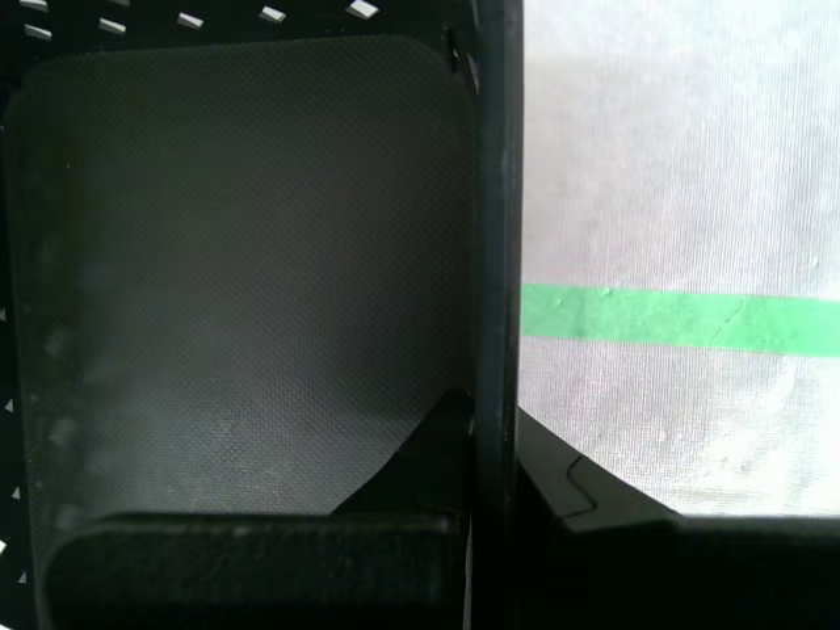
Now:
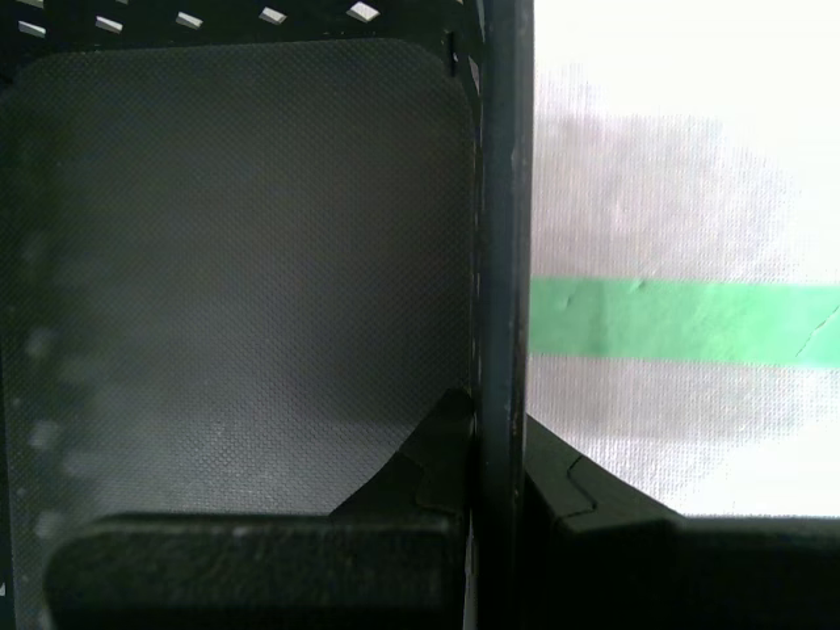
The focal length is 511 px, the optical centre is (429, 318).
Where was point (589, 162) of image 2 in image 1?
[577, 206]
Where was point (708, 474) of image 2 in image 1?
[654, 421]
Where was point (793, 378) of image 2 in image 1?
[712, 356]
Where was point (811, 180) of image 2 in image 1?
[727, 222]
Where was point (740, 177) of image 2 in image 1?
[680, 219]
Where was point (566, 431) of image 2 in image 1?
[557, 390]
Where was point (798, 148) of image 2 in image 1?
[719, 201]
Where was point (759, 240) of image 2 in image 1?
[691, 262]
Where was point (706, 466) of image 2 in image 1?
[653, 415]
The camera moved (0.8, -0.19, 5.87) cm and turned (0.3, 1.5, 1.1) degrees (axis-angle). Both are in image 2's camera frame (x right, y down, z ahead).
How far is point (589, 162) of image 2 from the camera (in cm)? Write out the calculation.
Same point in image 1: (577, 206)
Lens distortion: small
Corrected for the turn = (577, 206) rotated by (-0.3, -1.5, -1.1) degrees = (560, 207)
Shift in y = 207 - 162 = 45 px
Pixels from centre = 207 - 318 = -111 px
Depth = (focal length * move down - pixels from centre * move ahead) / shift = (511 * (-0.19) - (-111) * 5.87) / 45 = (-97.09 - (-651.57)) / 45 = 554.48 / 45 = 12.3 cm
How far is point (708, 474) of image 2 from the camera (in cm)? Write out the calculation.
Same point in image 1: (654, 421)
Lens distortion: small
Corrected for the turn = (654, 421) rotated by (-0.3, -1.5, -1.1) degrees = (640, 418)
Shift in x = 640 - 708 = -68 px
Pixels from centre = 640 - 429 = 211 px
Depth = (focal length * move right - pixels from centre * move ahead) / shift = (511 * 0.8 - 211 * 5.87) / (-68) = (408.8 - 1238.57) / (-68) = -829.77 / (-68) = 12.2 cm
